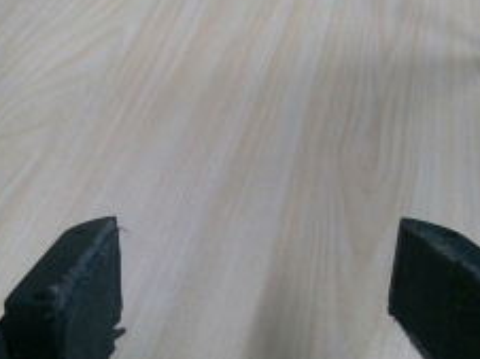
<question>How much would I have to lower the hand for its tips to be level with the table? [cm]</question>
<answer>6.3 cm</answer>
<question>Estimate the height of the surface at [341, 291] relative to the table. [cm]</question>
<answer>0.0 cm</answer>
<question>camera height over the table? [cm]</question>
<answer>15.6 cm</answer>
